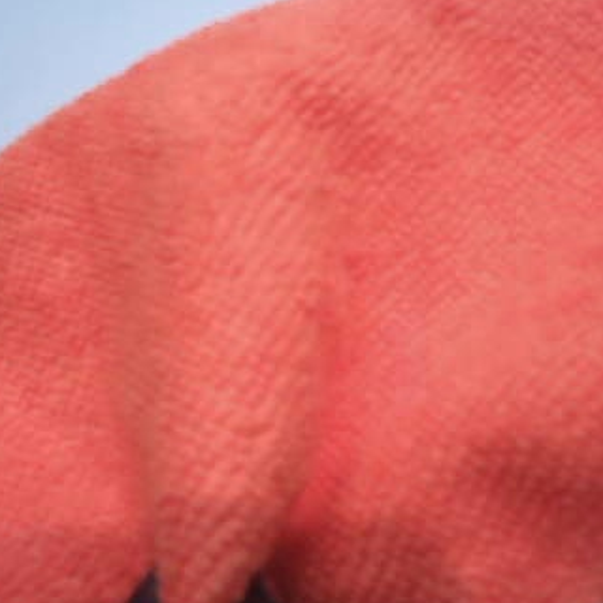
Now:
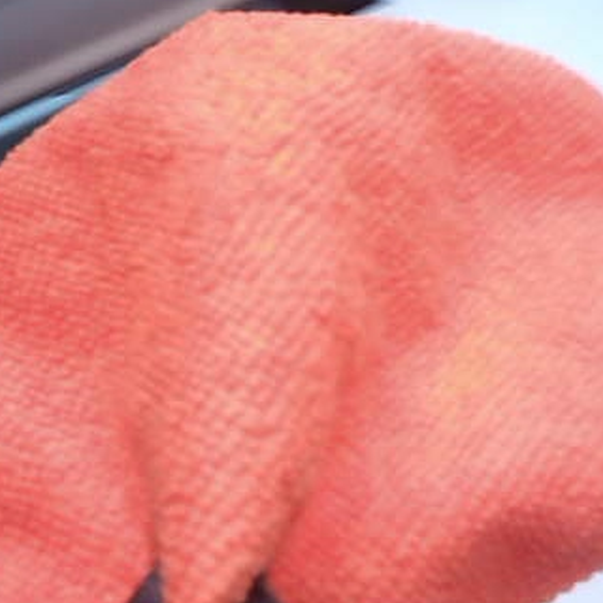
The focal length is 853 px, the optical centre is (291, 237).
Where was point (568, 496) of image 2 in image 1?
moved
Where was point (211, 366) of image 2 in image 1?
moved
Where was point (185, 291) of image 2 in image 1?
moved
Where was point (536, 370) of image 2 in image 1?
moved
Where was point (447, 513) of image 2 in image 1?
moved
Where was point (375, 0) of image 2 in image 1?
out of view
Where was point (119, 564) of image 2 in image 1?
moved
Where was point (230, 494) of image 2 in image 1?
moved
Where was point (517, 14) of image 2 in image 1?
out of view
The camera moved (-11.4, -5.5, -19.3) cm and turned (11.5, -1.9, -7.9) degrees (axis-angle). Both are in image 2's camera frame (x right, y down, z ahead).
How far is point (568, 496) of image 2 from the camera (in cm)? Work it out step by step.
In image 1: it moved, so can't triangulate
Depth by eye ~ 9.6 cm
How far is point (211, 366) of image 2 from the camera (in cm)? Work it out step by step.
In image 1: it moved, so can't triangulate
Depth by eye ~ 9.4 cm
